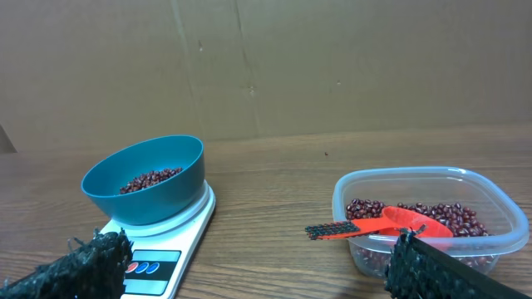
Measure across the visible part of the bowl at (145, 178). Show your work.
Actual span ≈ 13.5 cm
Edge pixels: (97, 204), (202, 158)
Apparent span = √((202 - 97)² + (204 - 158)²) = 115 px
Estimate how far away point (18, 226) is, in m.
0.47
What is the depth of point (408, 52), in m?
0.51
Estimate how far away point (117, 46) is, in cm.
63.0
